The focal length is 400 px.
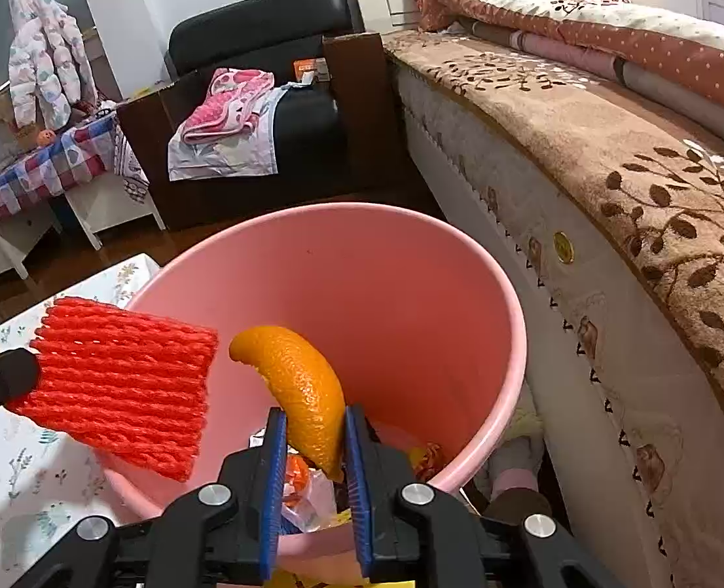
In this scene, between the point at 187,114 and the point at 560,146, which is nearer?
the point at 560,146

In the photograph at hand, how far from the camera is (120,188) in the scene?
1.326m

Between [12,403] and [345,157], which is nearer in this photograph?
[12,403]

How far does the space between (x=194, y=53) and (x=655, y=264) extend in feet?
5.929

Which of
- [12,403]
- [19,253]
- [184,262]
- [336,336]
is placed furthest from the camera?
[19,253]

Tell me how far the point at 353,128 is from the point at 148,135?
69.2cm

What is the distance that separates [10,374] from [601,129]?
1.765ft

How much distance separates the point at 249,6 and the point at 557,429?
6.006ft

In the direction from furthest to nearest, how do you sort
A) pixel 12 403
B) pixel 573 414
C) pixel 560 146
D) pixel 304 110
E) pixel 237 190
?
1. pixel 237 190
2. pixel 304 110
3. pixel 573 414
4. pixel 560 146
5. pixel 12 403

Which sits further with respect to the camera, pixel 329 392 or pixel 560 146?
pixel 560 146

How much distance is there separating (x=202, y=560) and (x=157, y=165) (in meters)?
1.442

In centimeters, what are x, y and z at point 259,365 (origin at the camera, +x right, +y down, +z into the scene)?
(-3.4, 2.4, 13.0)

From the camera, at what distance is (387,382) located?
0.335 m

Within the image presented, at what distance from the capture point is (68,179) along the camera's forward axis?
1.203 meters

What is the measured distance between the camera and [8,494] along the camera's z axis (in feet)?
0.520

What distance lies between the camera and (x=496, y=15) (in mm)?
856

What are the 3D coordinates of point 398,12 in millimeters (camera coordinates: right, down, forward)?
(195, -1222, 1439)

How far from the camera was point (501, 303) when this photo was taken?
0.184m

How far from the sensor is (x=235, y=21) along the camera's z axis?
137.6cm

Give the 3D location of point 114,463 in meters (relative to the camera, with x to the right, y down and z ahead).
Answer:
(-0.102, 0.071, 0.134)

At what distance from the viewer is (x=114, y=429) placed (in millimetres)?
125

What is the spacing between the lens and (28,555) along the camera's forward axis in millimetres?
128

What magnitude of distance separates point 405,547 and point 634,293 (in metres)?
0.319
